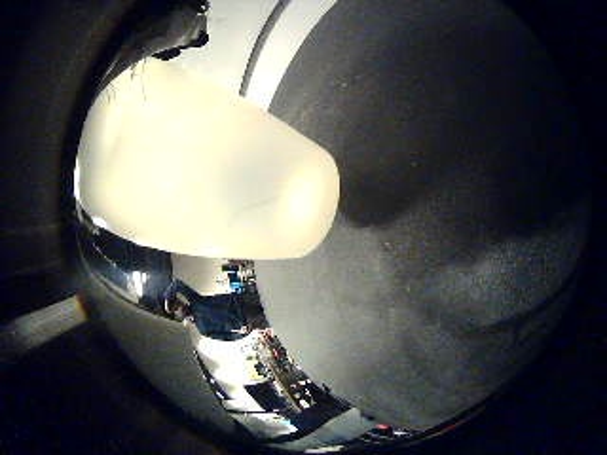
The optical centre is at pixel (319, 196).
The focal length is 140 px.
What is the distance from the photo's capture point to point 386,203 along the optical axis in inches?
3.49

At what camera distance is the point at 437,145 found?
6.4 cm

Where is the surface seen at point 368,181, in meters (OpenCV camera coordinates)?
(0.027, -0.007, 0.102)

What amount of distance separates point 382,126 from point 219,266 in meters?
6.678

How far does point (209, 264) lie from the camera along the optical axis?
4.108 meters

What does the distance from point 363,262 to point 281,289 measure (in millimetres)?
234

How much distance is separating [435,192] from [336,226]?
0.275 feet

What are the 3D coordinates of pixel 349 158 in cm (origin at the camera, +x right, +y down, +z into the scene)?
(1.6, -2.7, 12.0)

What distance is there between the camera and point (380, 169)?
0.310 ft

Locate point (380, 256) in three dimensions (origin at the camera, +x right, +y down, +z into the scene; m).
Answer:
(0.033, 0.043, 0.087)

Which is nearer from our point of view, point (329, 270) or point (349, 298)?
point (349, 298)

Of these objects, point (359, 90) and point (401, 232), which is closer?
point (401, 232)

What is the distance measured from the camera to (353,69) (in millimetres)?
125

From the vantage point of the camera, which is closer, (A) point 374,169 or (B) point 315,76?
(A) point 374,169

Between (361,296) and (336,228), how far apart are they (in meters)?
0.060

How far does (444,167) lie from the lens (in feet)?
0.199

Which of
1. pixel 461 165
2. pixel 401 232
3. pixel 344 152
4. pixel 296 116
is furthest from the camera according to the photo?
pixel 296 116

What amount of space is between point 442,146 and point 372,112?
62 mm

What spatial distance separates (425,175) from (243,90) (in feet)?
2.487

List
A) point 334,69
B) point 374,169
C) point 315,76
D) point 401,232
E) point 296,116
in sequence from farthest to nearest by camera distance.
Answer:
1. point 296,116
2. point 315,76
3. point 334,69
4. point 374,169
5. point 401,232

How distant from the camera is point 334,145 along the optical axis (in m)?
0.140

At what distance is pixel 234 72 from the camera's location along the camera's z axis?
40.5 centimetres

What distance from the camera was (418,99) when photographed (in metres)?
0.072
